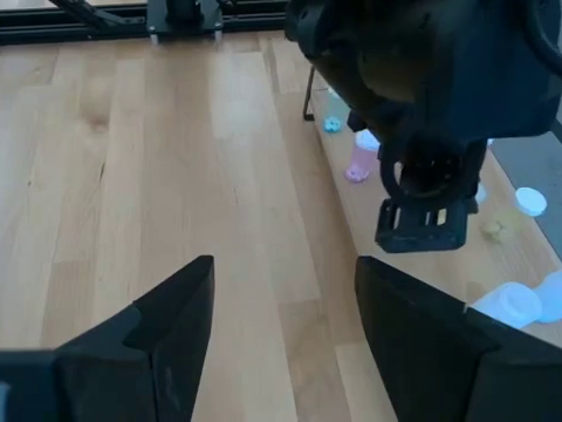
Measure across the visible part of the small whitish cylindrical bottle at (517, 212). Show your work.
Real span ≈ 6.3 cm
Opposite edges: (492, 239), (538, 192)
Span in the image = √((538 − 492)² + (239 − 192)²) = 66 px
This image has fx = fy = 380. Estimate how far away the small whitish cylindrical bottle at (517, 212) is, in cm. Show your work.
Distance = focal length × real span / span in the image = 380 × 6.3 / 66 = 36.3 cm
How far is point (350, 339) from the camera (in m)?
0.371
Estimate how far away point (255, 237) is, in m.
0.434
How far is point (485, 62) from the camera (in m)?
0.155
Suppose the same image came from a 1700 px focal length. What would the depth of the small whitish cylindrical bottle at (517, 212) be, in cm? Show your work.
Distance = focal length × real span / span in the image = 1700 × 6.3 / 66 = 162.3 cm
